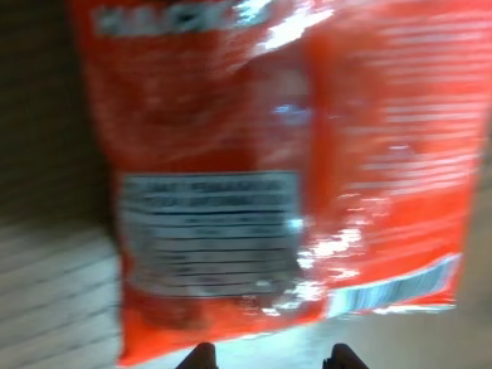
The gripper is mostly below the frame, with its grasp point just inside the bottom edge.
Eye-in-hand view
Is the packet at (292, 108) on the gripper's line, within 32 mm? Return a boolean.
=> False
